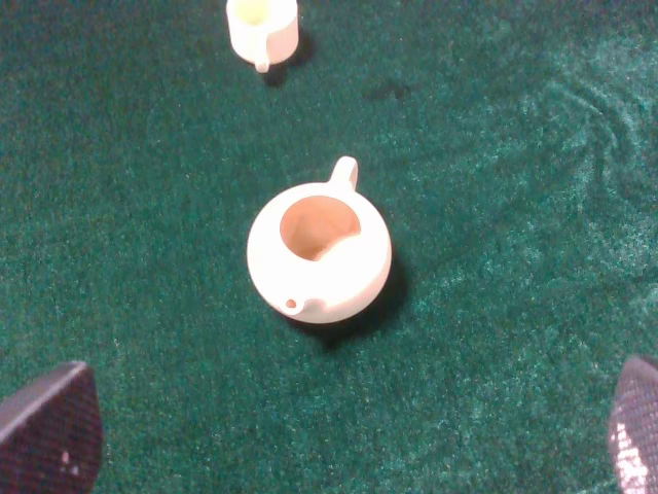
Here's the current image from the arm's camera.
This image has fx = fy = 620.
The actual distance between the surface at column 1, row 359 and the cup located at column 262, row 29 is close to 28 centimeters.
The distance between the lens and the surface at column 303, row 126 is 47 centimeters.
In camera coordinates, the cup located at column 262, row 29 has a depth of 46 centimeters.
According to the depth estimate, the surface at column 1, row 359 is 37 centimeters from the camera.
